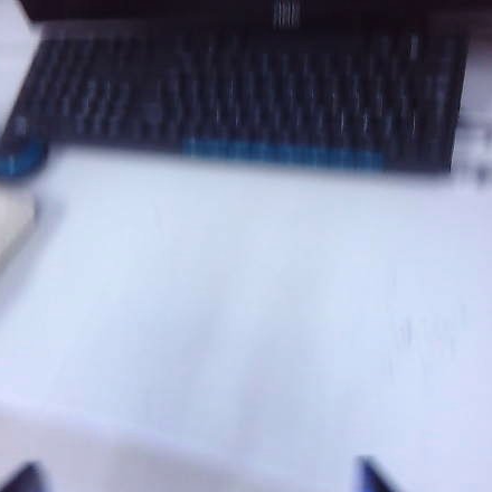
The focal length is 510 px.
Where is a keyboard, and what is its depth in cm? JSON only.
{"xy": [355, 100], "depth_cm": 44.1}
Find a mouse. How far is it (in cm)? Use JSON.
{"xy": [10, 159], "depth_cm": 49.0}
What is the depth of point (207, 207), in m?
0.445
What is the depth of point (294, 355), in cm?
34.6
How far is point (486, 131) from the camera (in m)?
0.436
